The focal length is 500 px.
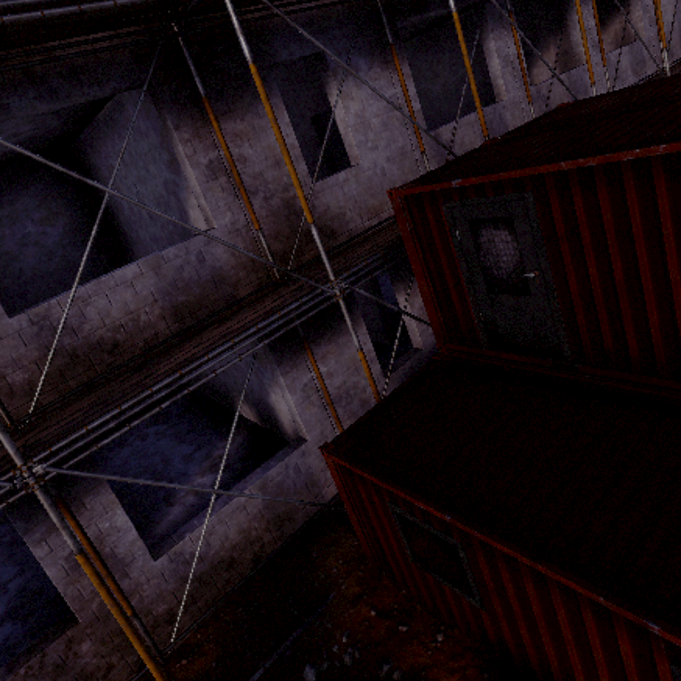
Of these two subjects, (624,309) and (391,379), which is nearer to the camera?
(624,309)

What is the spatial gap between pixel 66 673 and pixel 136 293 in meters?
5.07

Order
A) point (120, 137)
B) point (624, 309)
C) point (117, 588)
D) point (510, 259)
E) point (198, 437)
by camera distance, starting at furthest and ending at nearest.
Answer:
point (198, 437) → point (120, 137) → point (117, 588) → point (510, 259) → point (624, 309)

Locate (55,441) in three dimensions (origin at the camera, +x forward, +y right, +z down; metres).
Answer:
(5.29, -2.94, 1.01)

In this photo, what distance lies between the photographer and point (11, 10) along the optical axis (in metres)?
4.38

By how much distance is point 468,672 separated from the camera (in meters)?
5.89

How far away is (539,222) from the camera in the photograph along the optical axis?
538 cm

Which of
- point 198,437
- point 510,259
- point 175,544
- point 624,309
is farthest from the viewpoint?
point 198,437

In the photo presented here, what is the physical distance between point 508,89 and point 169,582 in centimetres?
1198

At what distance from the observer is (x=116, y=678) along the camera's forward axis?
754 cm

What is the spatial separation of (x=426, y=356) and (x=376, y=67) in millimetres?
5783

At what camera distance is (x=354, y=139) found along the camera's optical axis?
875cm

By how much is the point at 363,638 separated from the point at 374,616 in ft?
0.92

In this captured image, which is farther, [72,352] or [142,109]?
[142,109]

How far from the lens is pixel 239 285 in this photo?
7.80 m

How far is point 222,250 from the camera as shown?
7.55 m

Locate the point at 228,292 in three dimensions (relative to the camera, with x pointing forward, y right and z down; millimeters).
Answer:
(7708, -1743, -790)

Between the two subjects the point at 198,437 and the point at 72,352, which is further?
the point at 198,437

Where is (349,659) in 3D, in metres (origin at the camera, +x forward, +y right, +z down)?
(6.46, 0.11, 3.76)

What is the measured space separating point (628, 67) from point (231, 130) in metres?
13.8

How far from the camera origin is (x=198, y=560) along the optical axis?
8.04 meters

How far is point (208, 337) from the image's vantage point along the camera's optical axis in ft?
21.6

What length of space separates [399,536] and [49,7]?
22.4 feet
